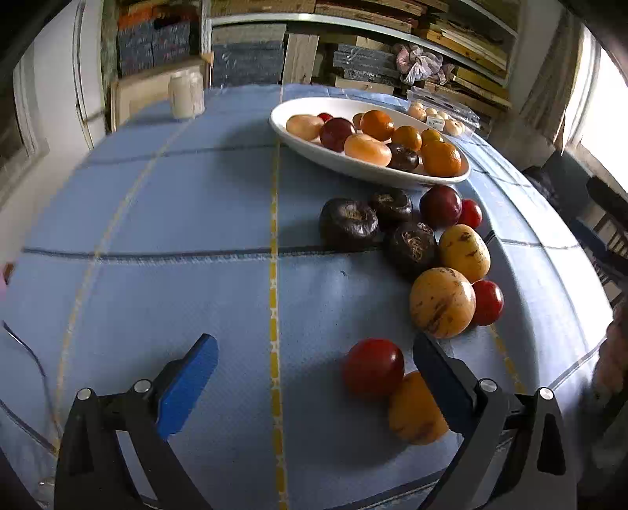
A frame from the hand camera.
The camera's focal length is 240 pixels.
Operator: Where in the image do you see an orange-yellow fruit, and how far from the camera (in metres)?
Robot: 414,412, 0.089m
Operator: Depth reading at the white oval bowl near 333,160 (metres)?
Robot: From the lens, the white oval bowl near 333,160 is about 0.193m away.
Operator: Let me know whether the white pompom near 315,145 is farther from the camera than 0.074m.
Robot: I'd need a view that shows the white pompom, and this one doesn't.
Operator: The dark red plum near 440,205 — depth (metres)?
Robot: Seen from the camera, the dark red plum near 440,205 lies at a depth of 0.183m.
